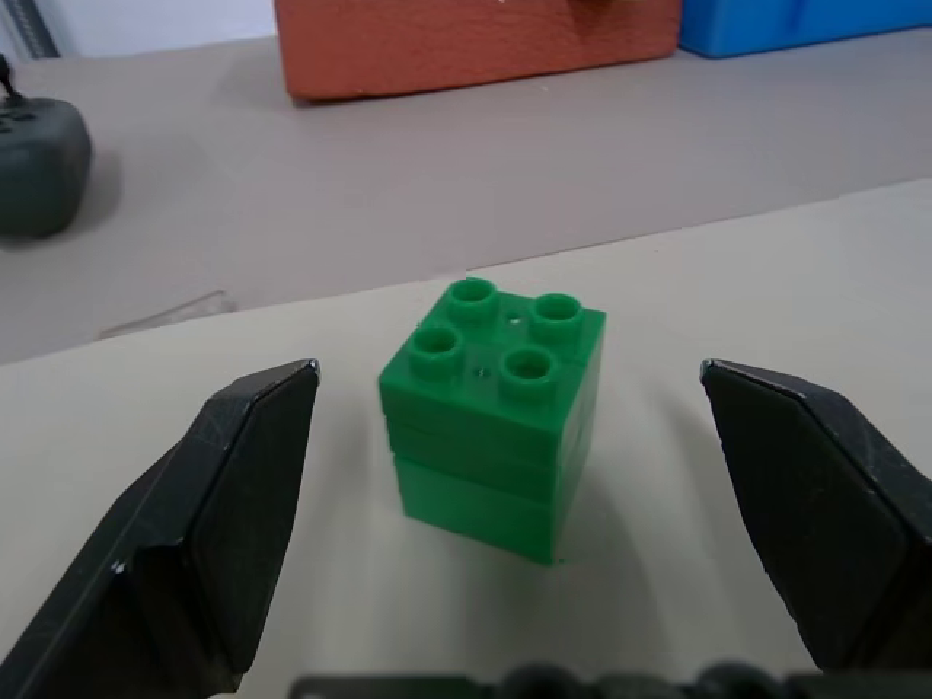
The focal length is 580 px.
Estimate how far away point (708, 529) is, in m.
0.109
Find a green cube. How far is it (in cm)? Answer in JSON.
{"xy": [497, 417], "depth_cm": 8.8}
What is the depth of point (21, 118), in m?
0.224
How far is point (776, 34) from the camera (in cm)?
33.9
